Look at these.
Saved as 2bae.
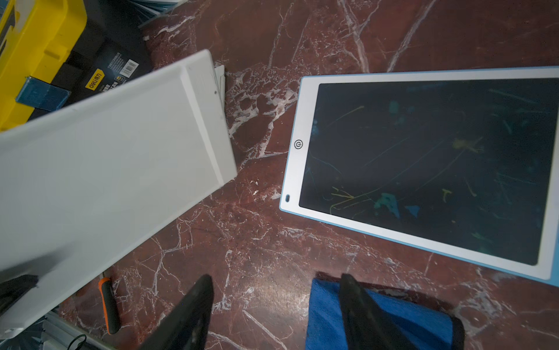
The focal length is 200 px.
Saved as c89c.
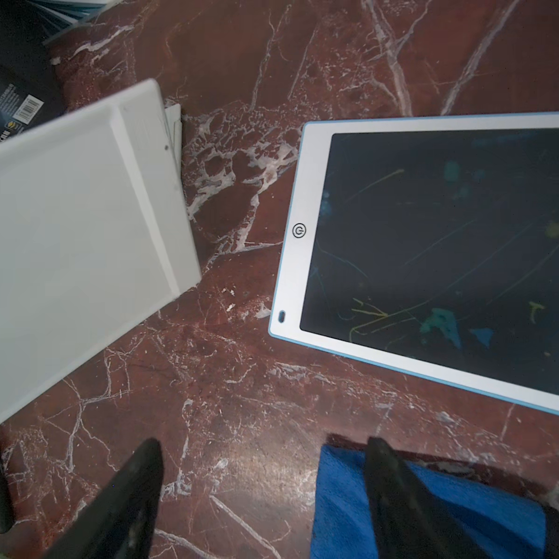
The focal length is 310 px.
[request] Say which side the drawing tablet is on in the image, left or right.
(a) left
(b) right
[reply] b
